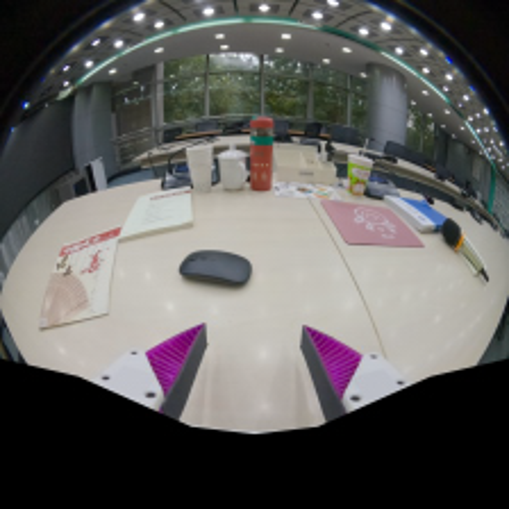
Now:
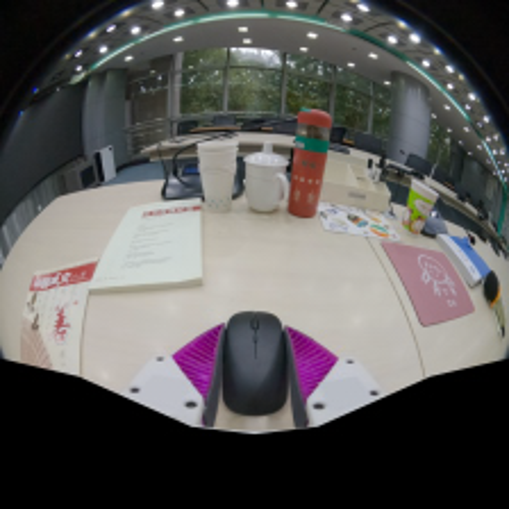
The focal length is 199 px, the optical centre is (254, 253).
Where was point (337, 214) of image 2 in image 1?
[288, 188]
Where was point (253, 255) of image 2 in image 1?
[224, 211]
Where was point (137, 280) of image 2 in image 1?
[153, 228]
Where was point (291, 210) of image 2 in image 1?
[253, 187]
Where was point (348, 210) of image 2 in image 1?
[299, 184]
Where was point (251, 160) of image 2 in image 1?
[222, 156]
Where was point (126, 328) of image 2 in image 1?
[146, 251]
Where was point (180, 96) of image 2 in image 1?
[163, 105]
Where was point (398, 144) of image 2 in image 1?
[376, 133]
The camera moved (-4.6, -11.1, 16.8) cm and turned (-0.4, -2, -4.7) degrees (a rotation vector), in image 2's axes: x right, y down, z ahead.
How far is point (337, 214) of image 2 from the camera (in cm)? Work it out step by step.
Match in image 1: (288, 188)
Lens distortion: too large to triangulate
Depth by eye ≈ 42.7 cm
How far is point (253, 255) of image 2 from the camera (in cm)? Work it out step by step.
Match in image 1: (224, 211)
Lens distortion: small
With the camera's turn undone = (224, 211) rotated by (0.4, 2, 4.7) degrees = (235, 208)
Parallax in y = 208 - 255 = -47 px
Pixels from centre = 208 - 253 = -45 px
Depth = (focal length × move down - pixels from centre × move ahead) / parallax = (199 × (-11.1) - (-45) × 16.8) / (-47) = (-2208.9 - (-756)) / (-47) = -1452.9 / (-47) = 30.9 cm
